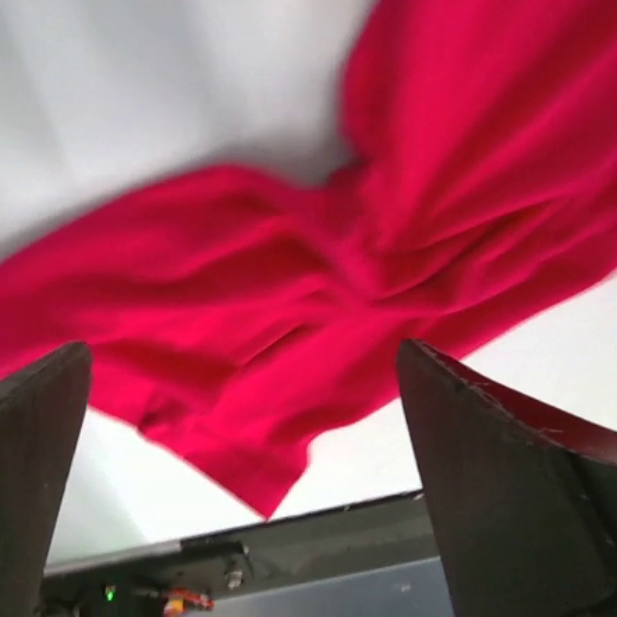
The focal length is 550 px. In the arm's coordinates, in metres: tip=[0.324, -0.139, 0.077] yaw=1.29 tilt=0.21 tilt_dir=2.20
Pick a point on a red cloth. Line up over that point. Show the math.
Red cloth: at (241, 302)
Spot straight below the gripper: (221, 228)
Gap right in the picture ≈ 0.006 m
Gap up in the picture ≈ -0.027 m
Picture right, in the arm's axes = (cos(yaw), sin(yaw)) = (cos(1.29), sin(1.29)) = (0.277, 0.961)
Picture up, in the arm's axes = (-sin(yaw), cos(yaw)) = (-0.961, 0.277)
Move = gap right × picture right + gap up × picture up = 0.006 × (0.277, 0.961) + (-0.027) × (-0.961, 0.277) = (0.028, -0.002) m
New position = tip + move = (0.324, -0.139) + (0.028, -0.002) = (0.352, -0.141) m
Distance to move = √(0.028² + (-0.002)²) = 0.028 m
Lined up already (within 0.02 m)? 0.028 ≥ 0.02, so no
